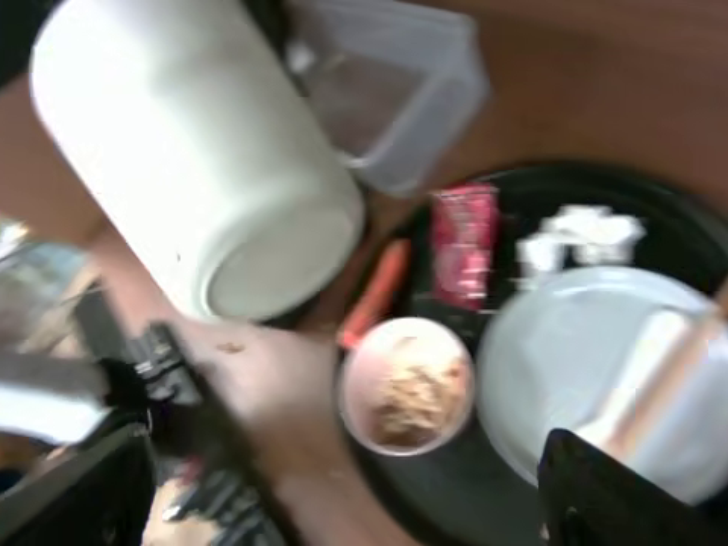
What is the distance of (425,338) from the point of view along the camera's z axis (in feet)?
1.484

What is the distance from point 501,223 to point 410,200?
0.114m

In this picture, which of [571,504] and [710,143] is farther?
[710,143]

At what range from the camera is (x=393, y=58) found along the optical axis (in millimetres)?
633

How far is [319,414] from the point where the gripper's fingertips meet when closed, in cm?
43.8

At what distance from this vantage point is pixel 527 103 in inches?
21.20

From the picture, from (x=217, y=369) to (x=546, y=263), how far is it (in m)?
0.405

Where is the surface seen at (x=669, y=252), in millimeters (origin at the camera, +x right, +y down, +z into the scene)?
(248, -17, 410)

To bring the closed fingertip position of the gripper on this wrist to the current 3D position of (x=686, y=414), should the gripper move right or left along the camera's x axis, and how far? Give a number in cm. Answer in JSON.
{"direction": "right", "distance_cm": 23.4}

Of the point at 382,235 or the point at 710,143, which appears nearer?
the point at 710,143

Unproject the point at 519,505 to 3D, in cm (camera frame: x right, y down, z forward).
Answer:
(12.2, 18.4, 39.4)

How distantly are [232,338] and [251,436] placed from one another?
0.419 feet

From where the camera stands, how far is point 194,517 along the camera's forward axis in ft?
1.658

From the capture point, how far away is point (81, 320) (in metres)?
0.769

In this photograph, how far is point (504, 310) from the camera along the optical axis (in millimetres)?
457

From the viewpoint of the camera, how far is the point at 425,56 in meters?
0.578

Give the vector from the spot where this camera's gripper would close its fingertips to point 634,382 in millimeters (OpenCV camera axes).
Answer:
(203, 46, 274)

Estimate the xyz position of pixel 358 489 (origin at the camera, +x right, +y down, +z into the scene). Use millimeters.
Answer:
(-6, 204, 464)

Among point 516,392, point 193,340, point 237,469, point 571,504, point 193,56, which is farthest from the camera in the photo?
point 193,340

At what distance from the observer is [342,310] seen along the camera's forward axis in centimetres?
55.2

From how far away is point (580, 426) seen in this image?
0.393 metres

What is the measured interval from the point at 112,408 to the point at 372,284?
0.280 m

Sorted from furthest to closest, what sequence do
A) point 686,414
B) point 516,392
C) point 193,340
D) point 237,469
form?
point 193,340, point 237,469, point 516,392, point 686,414

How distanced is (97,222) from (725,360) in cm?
87.6

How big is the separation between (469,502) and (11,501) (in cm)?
40.8

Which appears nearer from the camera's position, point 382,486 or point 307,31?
point 382,486

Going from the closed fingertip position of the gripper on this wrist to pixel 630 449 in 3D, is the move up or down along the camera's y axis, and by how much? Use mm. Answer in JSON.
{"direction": "down", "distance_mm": 94}
